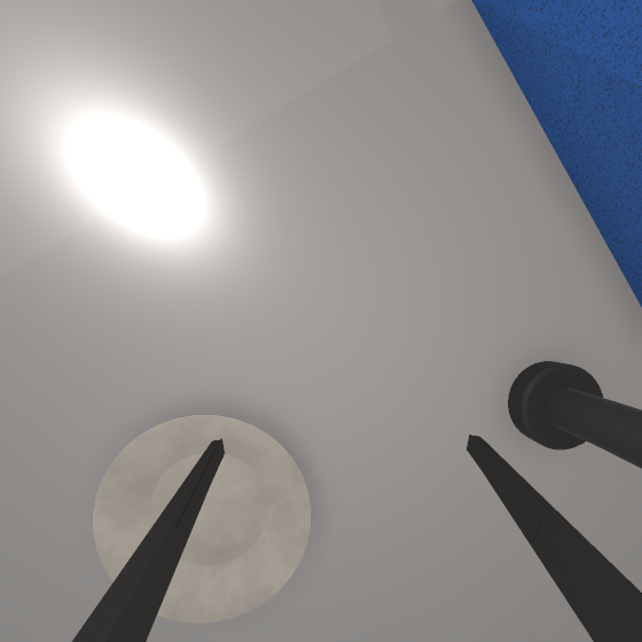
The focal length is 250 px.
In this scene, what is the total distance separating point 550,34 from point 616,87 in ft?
0.247

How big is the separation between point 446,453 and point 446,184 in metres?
0.288

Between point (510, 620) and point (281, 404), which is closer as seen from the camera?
point (281, 404)

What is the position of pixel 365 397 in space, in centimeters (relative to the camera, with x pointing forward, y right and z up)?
(26.2, 4.7, -8.1)

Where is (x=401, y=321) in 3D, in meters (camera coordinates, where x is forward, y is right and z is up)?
(0.261, 0.086, -0.001)

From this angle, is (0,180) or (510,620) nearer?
(0,180)

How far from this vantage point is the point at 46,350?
0.244m

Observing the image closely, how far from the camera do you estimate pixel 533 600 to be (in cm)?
27.8

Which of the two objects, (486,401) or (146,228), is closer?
(146,228)

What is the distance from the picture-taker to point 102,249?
0.244m

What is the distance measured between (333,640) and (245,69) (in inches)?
23.80

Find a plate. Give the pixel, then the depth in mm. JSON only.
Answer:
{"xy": [229, 526], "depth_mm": 254}

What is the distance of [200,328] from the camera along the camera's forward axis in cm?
25.1

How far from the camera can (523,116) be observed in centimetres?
26.2

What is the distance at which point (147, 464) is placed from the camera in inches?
9.51

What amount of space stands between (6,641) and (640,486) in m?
0.697

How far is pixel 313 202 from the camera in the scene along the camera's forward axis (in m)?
0.253

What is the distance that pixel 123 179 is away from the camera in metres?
0.243
